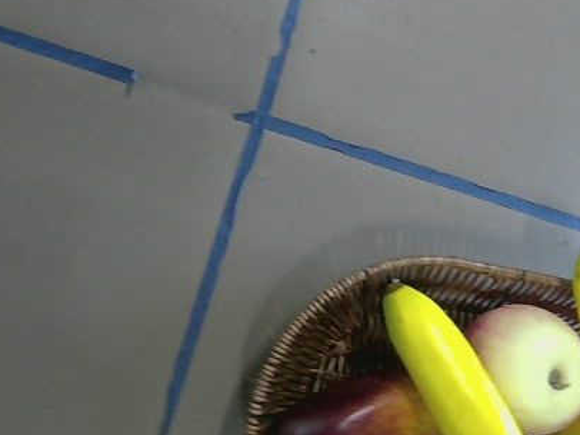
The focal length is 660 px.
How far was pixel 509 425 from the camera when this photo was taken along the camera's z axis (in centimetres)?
38.1

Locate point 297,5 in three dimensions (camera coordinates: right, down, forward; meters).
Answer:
(0.005, -0.146, 0.459)

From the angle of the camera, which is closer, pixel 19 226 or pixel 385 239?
pixel 19 226

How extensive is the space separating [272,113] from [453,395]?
216 mm

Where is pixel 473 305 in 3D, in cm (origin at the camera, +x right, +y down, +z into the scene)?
(12.5, 6.0, 45.1)

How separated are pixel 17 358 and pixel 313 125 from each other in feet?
0.811

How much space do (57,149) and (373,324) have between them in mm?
236

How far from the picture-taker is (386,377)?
41.1 centimetres

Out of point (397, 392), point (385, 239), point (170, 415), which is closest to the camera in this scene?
point (397, 392)

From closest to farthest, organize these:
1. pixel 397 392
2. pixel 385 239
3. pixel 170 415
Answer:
pixel 397 392, pixel 170 415, pixel 385 239

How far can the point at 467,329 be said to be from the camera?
1.439ft

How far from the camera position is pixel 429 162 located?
18.65 inches

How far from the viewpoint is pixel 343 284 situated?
1.353ft

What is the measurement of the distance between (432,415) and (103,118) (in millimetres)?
281

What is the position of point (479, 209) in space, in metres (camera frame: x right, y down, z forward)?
(0.136, -0.006, 0.480)

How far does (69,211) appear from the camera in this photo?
0.424 metres

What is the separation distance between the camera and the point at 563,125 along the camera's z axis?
496 mm

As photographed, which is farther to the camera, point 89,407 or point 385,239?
point 385,239

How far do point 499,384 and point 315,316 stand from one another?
0.119 m

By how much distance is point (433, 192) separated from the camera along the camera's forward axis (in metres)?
0.473

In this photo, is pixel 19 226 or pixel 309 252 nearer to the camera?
pixel 19 226

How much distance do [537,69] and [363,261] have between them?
19.4 centimetres

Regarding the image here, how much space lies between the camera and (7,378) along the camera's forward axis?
16.24 inches
